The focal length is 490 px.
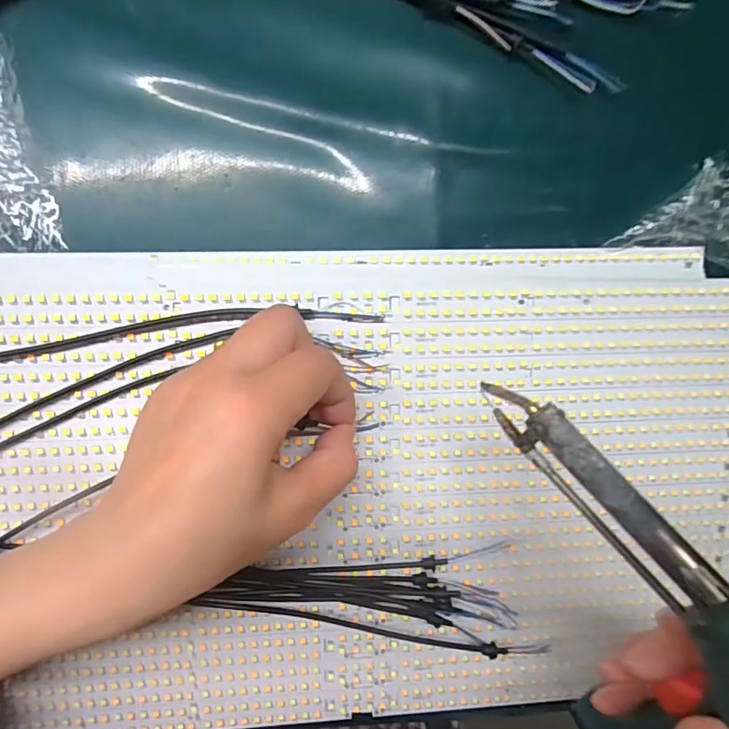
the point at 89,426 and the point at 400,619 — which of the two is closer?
the point at 89,426

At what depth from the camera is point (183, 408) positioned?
17.5 centimetres

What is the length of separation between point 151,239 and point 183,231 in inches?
0.68

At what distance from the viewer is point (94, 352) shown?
0.220 m

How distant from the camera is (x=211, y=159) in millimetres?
253

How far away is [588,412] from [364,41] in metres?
0.223

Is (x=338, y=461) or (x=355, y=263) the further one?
(x=355, y=263)

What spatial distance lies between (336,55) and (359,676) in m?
0.327

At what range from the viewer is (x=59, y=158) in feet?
0.775

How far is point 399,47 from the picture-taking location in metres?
0.267

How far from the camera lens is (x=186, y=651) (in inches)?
9.15

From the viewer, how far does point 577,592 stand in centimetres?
27.5

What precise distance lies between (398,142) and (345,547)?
21.5cm

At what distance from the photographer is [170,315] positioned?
0.751 ft

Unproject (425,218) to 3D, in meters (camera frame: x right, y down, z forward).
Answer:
(0.030, -0.077, 0.277)

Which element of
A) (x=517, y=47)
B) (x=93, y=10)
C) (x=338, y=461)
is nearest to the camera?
(x=338, y=461)

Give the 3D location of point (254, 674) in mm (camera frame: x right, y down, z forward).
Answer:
(-60, 167, 240)

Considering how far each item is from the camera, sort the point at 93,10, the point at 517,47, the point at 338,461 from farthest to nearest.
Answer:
the point at 517,47
the point at 93,10
the point at 338,461

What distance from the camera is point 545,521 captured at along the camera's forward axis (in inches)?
10.62

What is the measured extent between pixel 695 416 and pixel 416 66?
9.32 inches

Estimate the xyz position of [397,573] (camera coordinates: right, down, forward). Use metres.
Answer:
(0.016, 0.113, 0.255)

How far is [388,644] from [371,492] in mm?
87

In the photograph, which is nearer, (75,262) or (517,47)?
(75,262)
